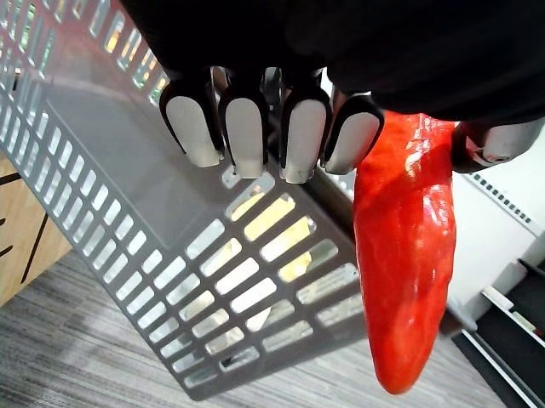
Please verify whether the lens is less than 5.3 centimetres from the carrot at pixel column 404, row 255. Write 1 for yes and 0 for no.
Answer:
0
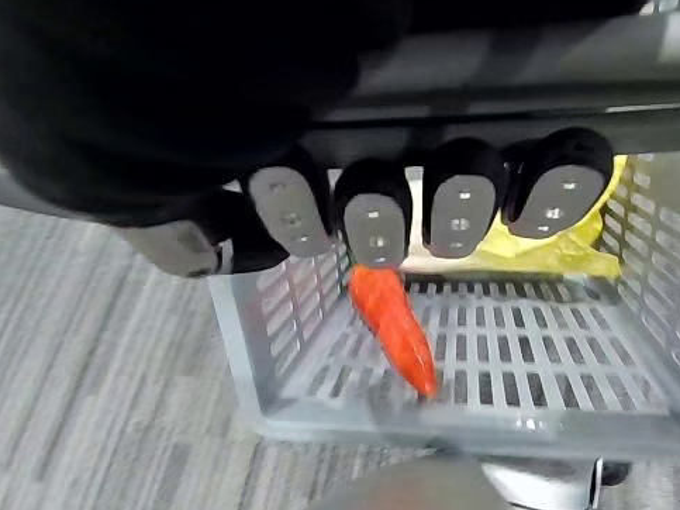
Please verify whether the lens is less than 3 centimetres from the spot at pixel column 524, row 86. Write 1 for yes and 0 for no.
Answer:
0
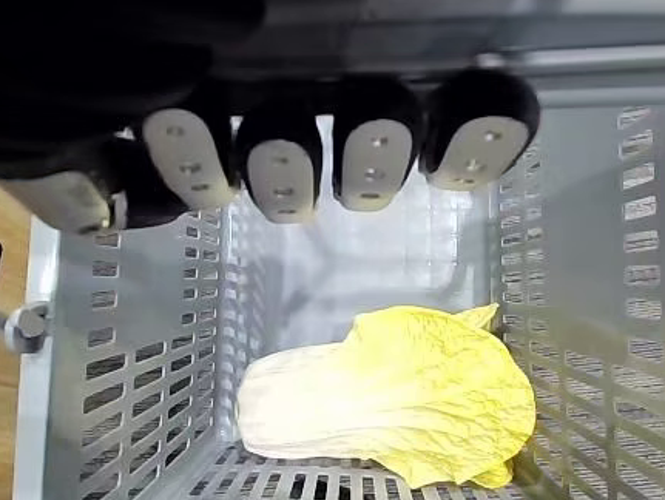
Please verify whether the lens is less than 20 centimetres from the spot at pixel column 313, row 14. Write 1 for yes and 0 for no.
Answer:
1
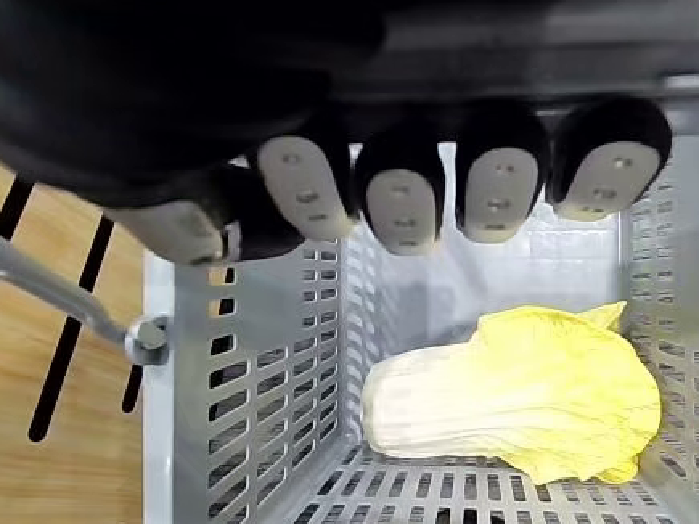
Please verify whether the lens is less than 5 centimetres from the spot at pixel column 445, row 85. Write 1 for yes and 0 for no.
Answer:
0
